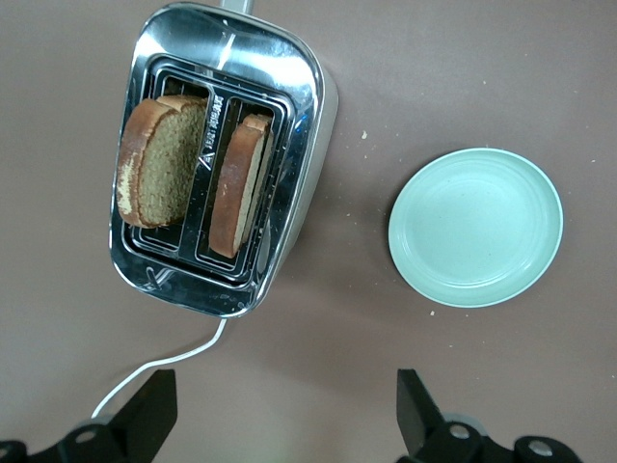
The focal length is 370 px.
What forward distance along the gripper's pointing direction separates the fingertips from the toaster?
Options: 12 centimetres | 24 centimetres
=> 12 centimetres
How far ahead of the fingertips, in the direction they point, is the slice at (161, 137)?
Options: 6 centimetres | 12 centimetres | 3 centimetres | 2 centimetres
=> 12 centimetres
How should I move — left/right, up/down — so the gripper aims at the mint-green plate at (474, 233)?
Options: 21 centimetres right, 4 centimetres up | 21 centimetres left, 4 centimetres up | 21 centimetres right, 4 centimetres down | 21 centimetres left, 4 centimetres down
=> 21 centimetres right, 4 centimetres up
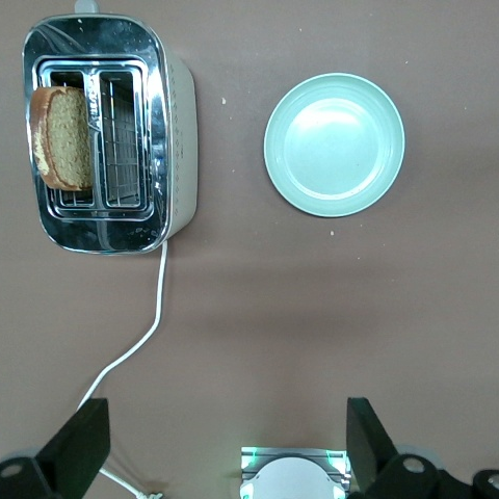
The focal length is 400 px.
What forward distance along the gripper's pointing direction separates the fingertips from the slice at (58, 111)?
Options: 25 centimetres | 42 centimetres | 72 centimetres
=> 25 centimetres
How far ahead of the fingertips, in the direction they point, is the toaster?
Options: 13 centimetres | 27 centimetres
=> 27 centimetres
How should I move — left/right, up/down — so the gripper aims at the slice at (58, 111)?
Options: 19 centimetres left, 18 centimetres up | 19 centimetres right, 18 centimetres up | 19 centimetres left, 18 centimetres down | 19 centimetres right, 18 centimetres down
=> 19 centimetres left, 18 centimetres up
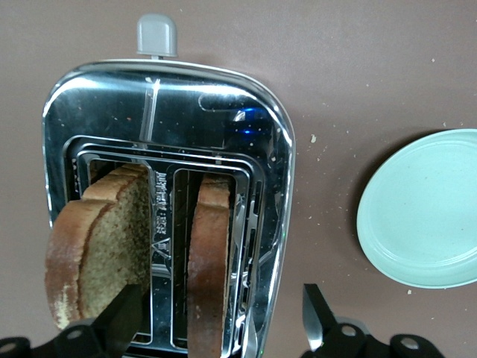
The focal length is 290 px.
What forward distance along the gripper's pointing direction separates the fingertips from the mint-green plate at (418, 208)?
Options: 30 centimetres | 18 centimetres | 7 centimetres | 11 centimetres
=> 18 centimetres
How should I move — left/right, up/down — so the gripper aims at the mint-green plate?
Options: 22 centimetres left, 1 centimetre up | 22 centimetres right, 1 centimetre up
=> 22 centimetres right, 1 centimetre up
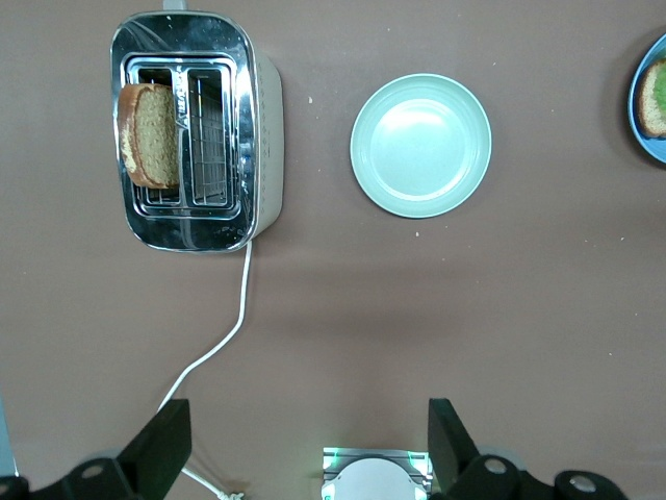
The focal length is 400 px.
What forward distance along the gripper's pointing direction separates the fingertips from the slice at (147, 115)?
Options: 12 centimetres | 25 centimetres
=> 25 centimetres
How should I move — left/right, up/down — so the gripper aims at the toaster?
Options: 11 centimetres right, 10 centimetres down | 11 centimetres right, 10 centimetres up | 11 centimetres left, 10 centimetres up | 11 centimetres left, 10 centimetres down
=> 11 centimetres left, 10 centimetres up
